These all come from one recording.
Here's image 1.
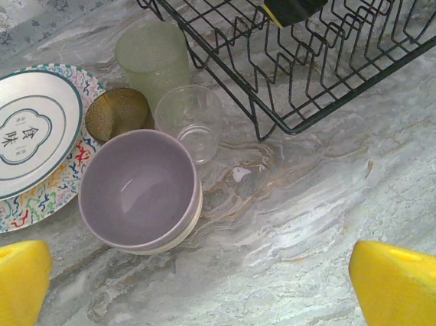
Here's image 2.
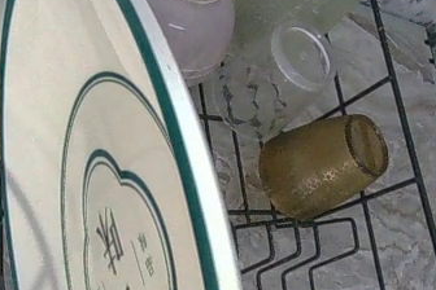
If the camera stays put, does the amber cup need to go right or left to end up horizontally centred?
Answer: left
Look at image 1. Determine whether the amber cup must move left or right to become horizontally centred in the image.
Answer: right
